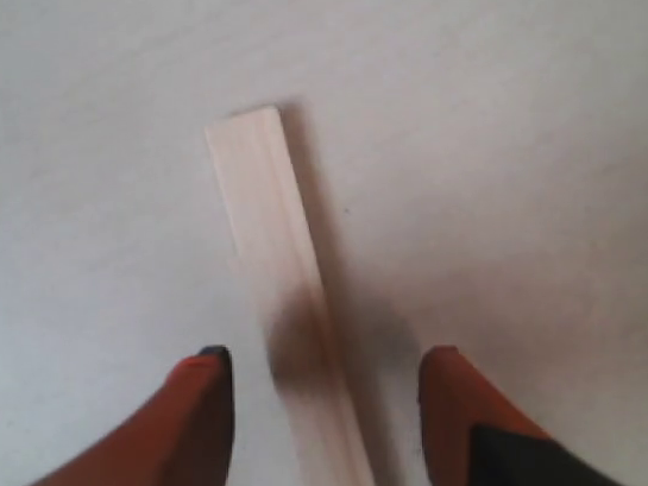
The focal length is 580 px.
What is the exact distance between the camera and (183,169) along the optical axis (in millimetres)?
140

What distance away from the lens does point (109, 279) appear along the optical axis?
0.469ft

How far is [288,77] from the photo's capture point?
0.138 meters

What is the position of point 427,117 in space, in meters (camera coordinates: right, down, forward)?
(0.024, -0.030, 0.137)

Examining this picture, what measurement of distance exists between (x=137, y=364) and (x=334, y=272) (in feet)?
0.175

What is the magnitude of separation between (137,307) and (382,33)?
0.088 metres

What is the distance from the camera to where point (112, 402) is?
0.145 meters

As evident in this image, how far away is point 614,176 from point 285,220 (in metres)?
0.077

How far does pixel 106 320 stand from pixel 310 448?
0.192 ft

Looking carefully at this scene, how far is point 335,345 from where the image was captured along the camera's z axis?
140mm

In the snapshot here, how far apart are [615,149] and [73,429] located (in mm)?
146

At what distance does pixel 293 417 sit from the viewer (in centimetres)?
14.3

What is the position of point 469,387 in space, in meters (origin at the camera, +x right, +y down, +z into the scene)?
(0.024, 0.024, 0.097)

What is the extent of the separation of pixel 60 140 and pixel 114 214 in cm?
2.2

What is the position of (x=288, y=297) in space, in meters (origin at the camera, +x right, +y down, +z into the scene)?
(-0.009, 0.013, 0.140)

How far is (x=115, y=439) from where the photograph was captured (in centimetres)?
8.1

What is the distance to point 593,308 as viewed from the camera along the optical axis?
13.8 cm

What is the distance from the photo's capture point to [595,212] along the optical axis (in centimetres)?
13.7
